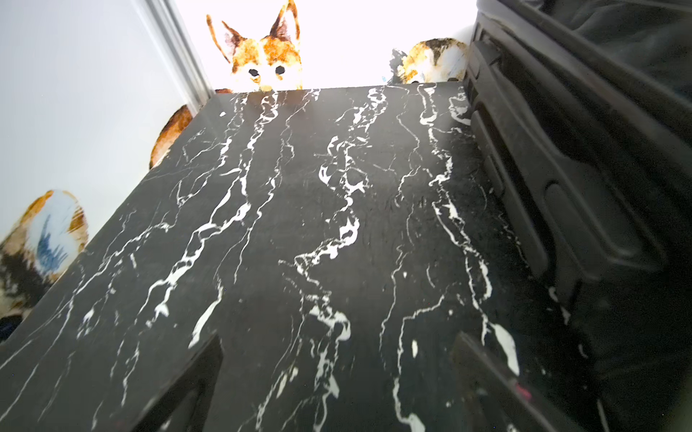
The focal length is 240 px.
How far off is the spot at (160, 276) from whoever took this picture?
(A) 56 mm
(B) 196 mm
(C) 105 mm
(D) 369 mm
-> B
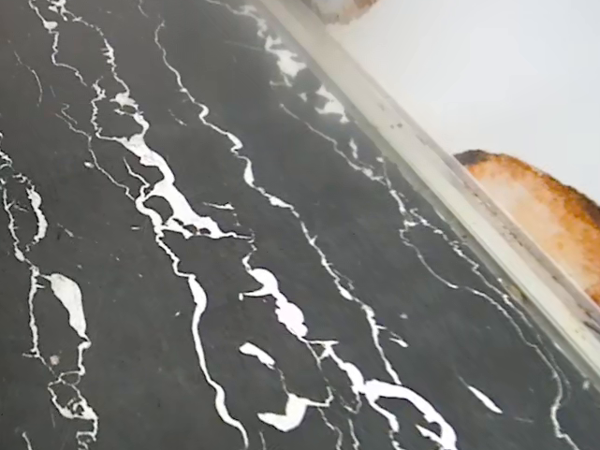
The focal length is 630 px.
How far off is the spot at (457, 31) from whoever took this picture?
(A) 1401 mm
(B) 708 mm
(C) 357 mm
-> C
